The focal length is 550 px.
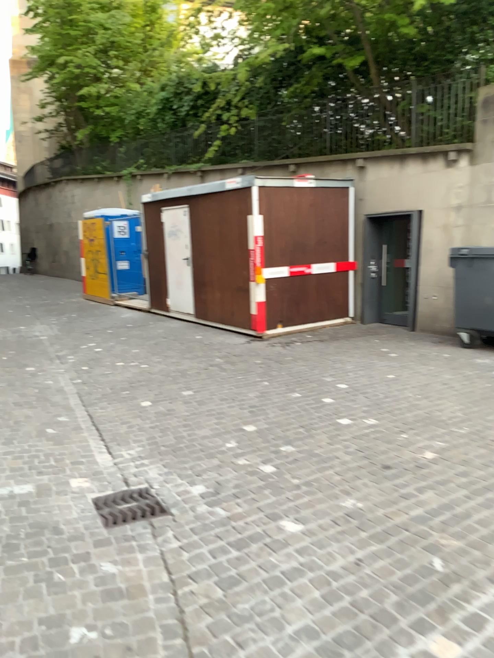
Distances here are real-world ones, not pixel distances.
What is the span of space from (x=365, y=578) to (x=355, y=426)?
207 centimetres

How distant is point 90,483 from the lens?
3611 mm

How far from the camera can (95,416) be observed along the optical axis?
491 cm

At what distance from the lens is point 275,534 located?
288 cm

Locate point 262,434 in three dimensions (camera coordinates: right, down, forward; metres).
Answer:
(0.12, 0.86, 4.40)

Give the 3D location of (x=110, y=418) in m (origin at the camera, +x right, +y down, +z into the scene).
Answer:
(-1.22, 0.82, 4.86)

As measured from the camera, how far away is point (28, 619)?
2219 mm

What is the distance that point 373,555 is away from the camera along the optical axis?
2643 mm

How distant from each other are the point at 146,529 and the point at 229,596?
77 centimetres

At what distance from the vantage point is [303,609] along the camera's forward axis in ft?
7.50

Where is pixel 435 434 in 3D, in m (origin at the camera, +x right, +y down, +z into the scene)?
(1.44, 0.83, 4.22)

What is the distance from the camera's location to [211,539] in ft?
9.38

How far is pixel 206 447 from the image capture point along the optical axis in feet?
13.8

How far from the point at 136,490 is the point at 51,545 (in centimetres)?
77

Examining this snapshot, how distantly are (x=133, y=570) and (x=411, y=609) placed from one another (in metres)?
1.26

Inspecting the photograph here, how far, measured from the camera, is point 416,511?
3.05 m
